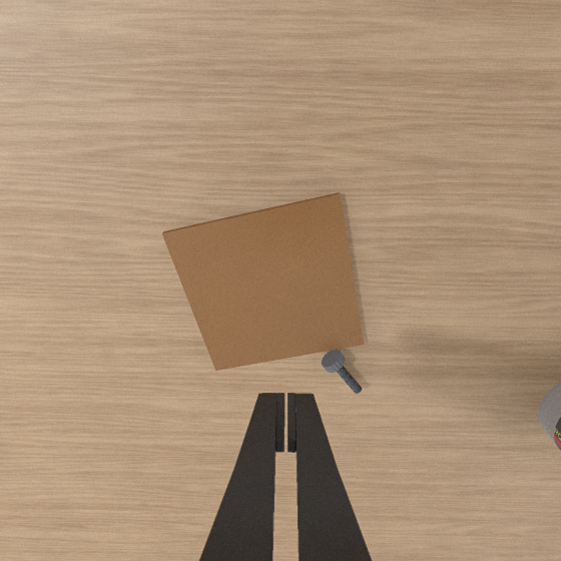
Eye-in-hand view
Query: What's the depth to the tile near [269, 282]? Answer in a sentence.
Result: Its depth is about 7.2 in.
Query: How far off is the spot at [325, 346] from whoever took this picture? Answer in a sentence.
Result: Its depth is about 7.8 in.
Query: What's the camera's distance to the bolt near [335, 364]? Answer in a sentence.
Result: The camera is 7.6 in from the bolt near [335, 364].
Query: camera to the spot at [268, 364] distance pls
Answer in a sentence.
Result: It's roughly 8.2 in from the lens.
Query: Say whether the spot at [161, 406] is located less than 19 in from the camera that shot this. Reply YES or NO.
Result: YES
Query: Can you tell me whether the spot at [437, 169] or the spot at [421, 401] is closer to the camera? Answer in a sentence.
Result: The spot at [437, 169] is nearer the lens.
